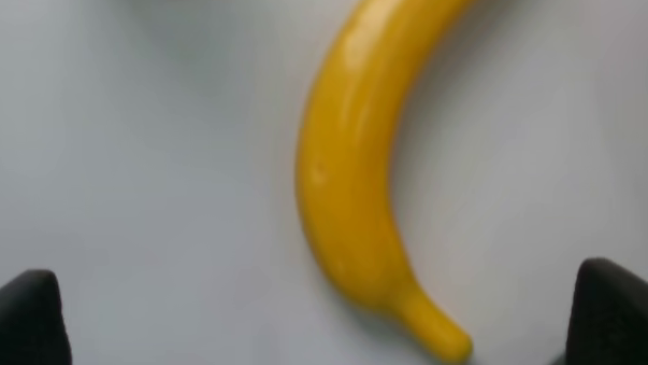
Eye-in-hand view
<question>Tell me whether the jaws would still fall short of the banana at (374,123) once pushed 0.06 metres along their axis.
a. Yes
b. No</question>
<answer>a.</answer>
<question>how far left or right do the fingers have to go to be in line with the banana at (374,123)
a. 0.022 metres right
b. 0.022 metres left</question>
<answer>a.</answer>
